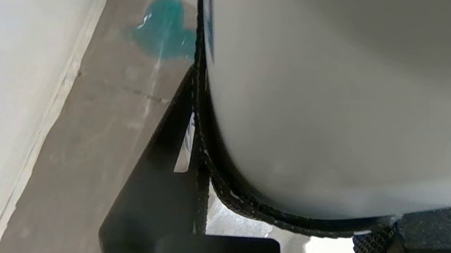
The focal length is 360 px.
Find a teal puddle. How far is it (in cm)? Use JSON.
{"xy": [164, 34], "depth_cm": 25.6}
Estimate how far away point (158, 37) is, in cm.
25.5
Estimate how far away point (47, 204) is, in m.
0.219
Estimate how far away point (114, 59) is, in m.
0.245
